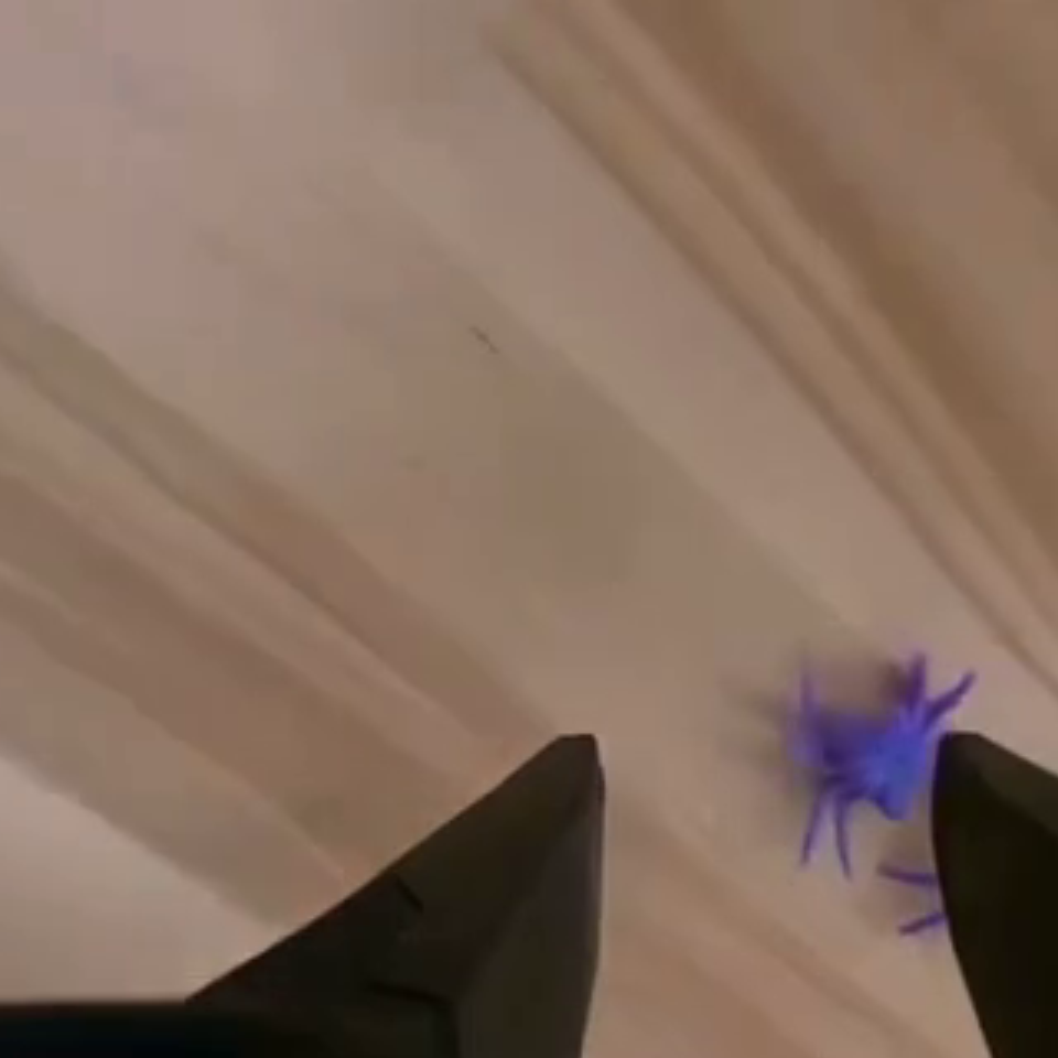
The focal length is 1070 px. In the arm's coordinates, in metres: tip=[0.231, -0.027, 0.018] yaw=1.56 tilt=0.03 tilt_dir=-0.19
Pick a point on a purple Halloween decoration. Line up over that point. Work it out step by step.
Purple Halloween decoration: at (864, 755)
Where the gripper would land: (767, 657)
Offset right in the picture ≈ 0.013 m
Offset up in the picture ≈ -0.015 m
Picture right, in the arm's axes = (cos(yaw), sin(yaw)) = (cos(1.56), sin(1.56)) = (0.011, 1.000)
Picture up, in the arm's axes = (-sin(yaw), cos(yaw)) = (-1.000, 0.011)
Move = offset right × picture right + offset up × picture up = 0.013 × (0.011, 1.000) + (-0.015) × (-1.000, 0.011) = (0.015, 0.013) m
New position = tip + move = (0.231, -0.027) + (0.015, 0.013) = (0.246, -0.014) m
Length of the move = √(0.015² + 0.013²) = 0.01985 m
Lined up to begin with (within 0.02 m)? 0.01985 < 0.02, so yes
